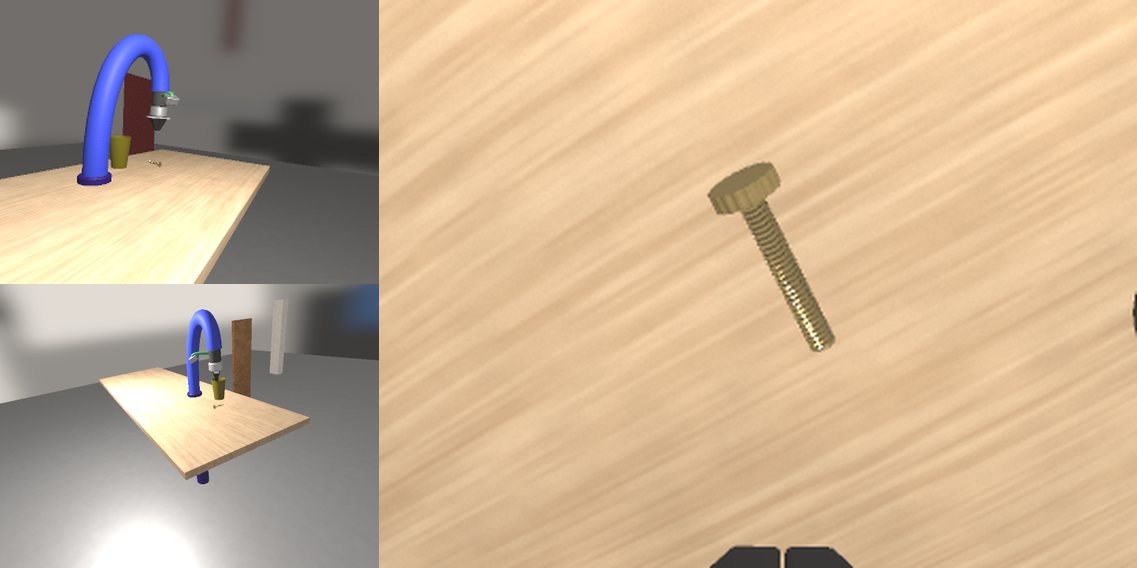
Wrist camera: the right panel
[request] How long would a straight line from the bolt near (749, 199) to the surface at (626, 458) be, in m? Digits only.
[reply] 0.104
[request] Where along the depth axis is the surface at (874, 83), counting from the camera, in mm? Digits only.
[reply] 240
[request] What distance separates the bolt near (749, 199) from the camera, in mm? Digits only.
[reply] 234
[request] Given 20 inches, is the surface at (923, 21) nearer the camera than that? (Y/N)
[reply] Y
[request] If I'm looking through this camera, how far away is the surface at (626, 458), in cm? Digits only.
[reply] 29.0
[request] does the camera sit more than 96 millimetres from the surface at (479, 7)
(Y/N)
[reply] Y
